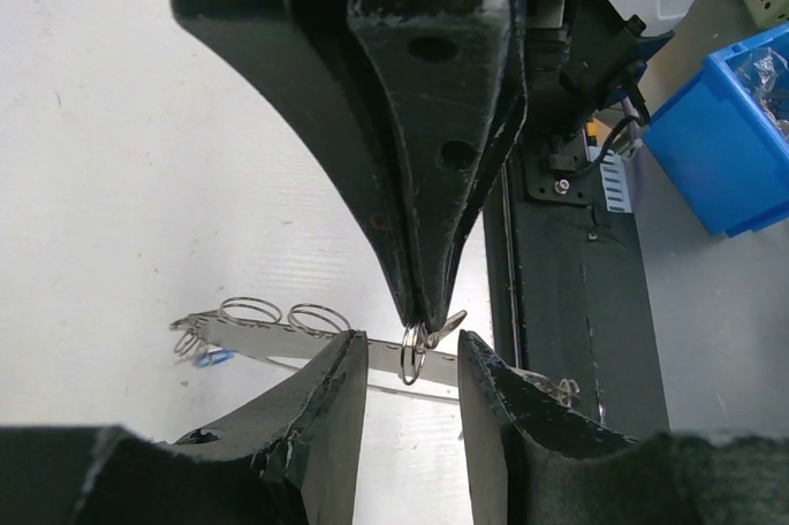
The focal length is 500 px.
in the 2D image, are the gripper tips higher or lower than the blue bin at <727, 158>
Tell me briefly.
The gripper tips are lower in the 2D image.
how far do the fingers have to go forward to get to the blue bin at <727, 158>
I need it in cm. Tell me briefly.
The gripper's remaining advance to be level with the blue bin at <727, 158> is 29.6 centimetres.
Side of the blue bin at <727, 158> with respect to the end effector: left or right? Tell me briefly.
The blue bin at <727, 158> lies to the gripper's right.
